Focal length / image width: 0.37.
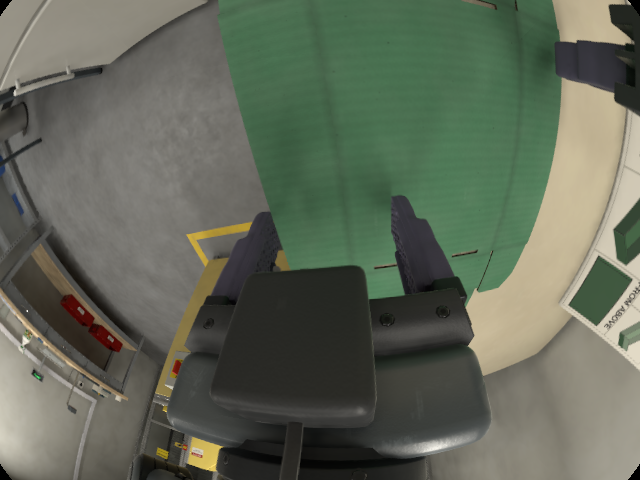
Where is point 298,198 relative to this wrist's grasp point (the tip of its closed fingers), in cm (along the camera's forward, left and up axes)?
(1.6, 2.4, 1.8)

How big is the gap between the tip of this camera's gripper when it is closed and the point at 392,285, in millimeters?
117

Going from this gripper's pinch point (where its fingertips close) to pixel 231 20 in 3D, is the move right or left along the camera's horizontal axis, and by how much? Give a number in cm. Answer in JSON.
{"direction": "left", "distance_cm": 6.3}

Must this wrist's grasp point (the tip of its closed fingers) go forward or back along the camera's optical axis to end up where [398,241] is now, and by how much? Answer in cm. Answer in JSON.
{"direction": "back", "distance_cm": 2.2}

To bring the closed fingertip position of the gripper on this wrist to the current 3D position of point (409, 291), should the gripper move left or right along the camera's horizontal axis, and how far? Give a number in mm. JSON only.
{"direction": "right", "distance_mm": 37}

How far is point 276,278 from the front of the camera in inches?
2.23

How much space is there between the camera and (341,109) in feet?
0.437

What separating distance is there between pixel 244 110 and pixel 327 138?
5.9cm

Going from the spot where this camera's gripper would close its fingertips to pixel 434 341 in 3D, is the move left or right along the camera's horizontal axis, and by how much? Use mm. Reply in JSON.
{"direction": "right", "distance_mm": 24}

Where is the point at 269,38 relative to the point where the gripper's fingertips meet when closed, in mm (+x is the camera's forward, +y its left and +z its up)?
(-54, 39, 109)

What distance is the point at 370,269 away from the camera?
0.716ft

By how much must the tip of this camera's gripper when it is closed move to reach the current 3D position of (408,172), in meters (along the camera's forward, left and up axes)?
(0.001, -0.056, 0.036)

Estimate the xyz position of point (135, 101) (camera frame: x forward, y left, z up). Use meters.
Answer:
(0.767, 0.914, 0.686)

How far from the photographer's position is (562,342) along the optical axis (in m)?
0.392

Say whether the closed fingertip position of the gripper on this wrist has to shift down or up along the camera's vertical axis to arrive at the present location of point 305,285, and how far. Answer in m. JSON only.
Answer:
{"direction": "down", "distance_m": 0.023}

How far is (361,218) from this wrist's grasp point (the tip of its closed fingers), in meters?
0.036

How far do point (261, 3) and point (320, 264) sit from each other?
0.694 feet

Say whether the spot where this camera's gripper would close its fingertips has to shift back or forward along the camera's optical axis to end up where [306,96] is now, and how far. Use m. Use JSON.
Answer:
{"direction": "back", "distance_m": 0.029}

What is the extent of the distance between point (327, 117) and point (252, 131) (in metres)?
0.050

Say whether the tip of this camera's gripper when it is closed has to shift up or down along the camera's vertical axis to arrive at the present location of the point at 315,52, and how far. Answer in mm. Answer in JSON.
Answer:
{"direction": "up", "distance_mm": 100}
